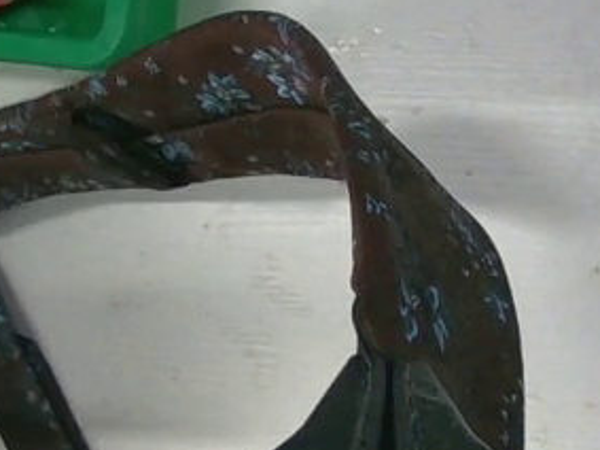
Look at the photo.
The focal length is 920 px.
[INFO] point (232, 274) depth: 410 millimetres
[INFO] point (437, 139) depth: 377 millimetres
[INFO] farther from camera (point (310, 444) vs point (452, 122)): point (452, 122)
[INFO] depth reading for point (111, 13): 358 millimetres
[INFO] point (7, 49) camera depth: 376 millimetres
